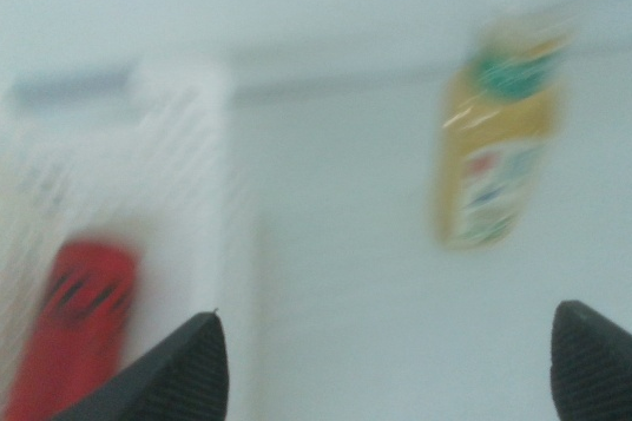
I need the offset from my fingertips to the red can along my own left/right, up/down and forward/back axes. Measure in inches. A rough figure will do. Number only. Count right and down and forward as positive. [-7, 5, 7]
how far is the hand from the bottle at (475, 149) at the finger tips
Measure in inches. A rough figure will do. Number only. 8
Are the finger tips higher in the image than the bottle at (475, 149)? no
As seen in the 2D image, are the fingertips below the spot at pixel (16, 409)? no
